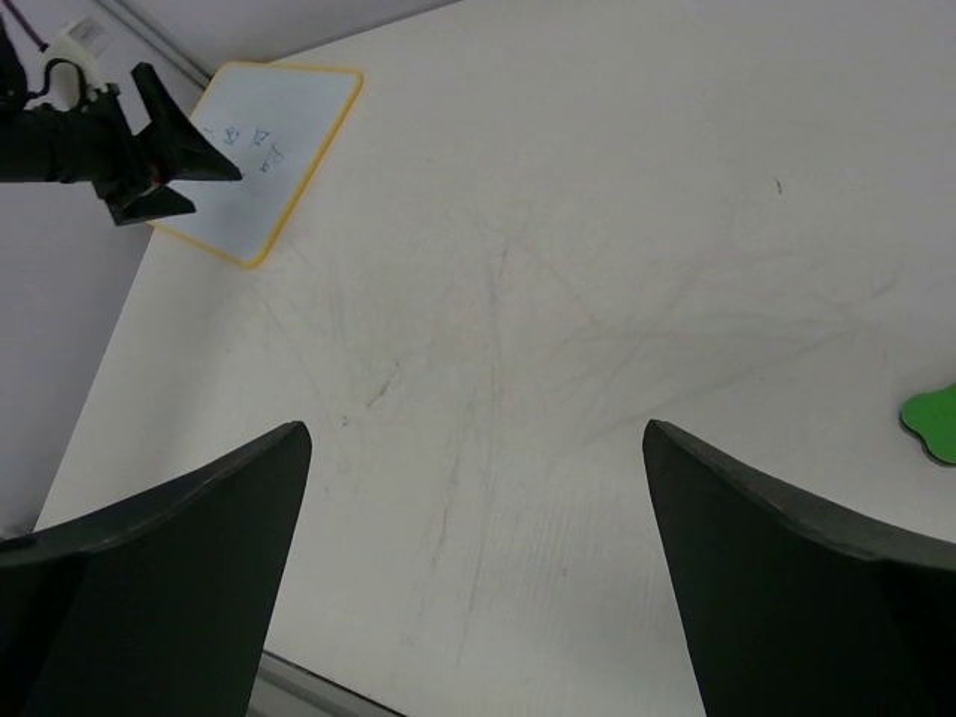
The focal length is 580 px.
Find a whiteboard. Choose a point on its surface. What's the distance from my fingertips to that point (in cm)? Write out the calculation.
Where the fingertips would meet: at (474, 435), depth ≈ 14.9 cm
Whiteboard: at (274, 118), depth ≈ 77.1 cm
Ahead = object depth - fingertip depth = 77.1 - 14.9 = 62.2 cm
Right of the fingertips ≈ -27.2 cm
Down from the fingertips ≈ -34.7 cm
Total distance = sqrt(ahead^2 + right^2 + down^2) = sqrt(62.2^2 + (-27.2)^2 + (-34.7)^2) = 76.2 cm
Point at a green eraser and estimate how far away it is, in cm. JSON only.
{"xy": [928, 414], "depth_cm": 31.5}
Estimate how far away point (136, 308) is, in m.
0.79
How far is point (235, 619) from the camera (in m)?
0.11
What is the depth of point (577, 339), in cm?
44.7
